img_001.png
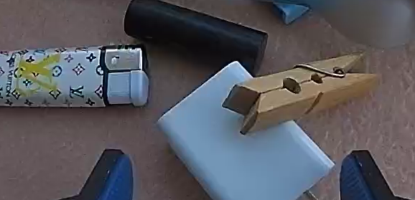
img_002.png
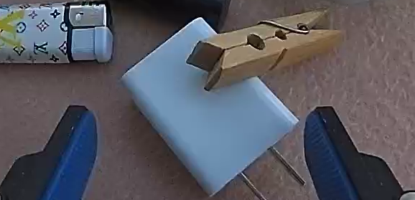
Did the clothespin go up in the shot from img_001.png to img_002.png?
yes
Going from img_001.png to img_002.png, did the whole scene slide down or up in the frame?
up
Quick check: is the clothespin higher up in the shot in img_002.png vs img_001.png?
yes
